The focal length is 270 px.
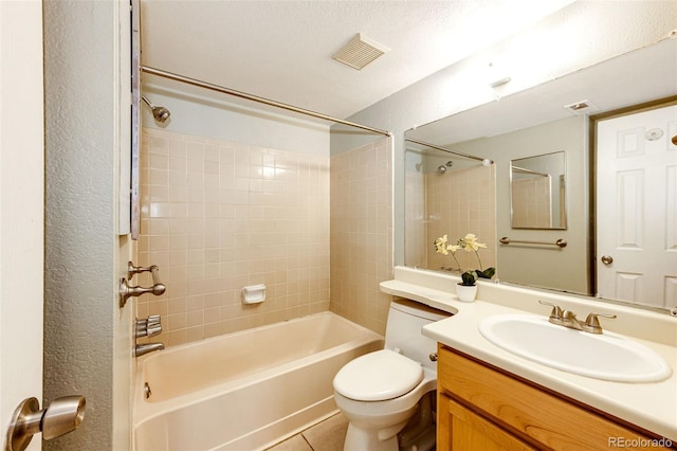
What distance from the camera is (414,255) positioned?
6.02ft

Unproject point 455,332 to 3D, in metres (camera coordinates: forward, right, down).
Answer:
(0.99, 0.44, 0.40)

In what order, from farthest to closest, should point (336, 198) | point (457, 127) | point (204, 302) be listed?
point (336, 198)
point (204, 302)
point (457, 127)

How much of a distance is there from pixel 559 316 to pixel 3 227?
57.5 inches

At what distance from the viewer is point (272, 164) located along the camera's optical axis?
2240 mm

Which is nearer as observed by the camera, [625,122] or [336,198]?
[625,122]

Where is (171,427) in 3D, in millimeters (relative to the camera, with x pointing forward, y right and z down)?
(1242, -780, 943)

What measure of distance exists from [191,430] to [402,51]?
2.22 metres

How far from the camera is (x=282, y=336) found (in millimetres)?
2232

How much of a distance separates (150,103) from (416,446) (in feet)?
8.25

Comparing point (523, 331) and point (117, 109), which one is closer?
point (117, 109)

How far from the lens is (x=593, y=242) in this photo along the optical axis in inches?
42.8

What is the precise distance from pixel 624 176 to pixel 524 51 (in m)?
0.72

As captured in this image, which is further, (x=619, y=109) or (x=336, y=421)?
(x=336, y=421)

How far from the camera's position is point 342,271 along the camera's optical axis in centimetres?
242

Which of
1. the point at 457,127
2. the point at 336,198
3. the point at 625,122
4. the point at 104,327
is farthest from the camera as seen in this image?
the point at 336,198

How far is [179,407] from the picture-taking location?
1.26m

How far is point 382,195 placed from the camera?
2008 mm

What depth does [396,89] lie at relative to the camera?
186 centimetres

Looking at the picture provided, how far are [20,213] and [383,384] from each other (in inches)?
52.3

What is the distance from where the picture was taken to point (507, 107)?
1.35m

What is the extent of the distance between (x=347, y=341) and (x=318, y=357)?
54cm

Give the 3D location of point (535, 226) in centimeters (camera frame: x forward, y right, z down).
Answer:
(128, 95, 0)
